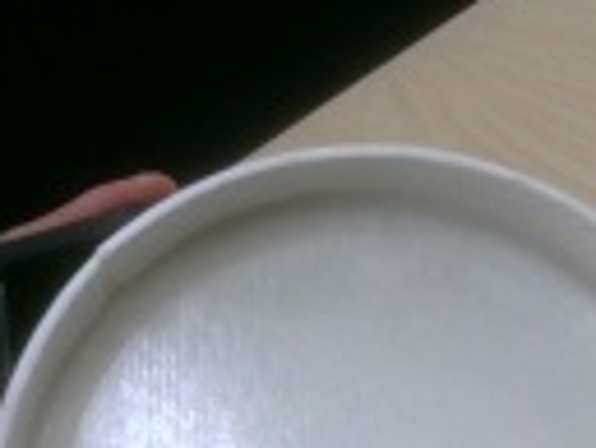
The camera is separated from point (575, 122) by 42.6 centimeters.
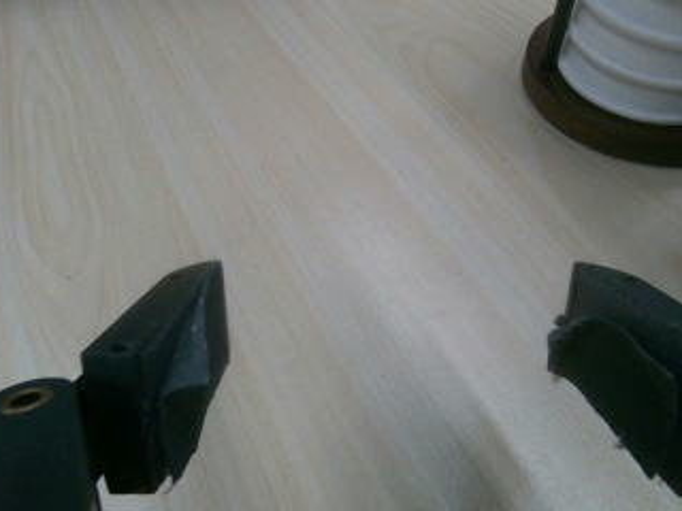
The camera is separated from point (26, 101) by 24.3 centimeters.
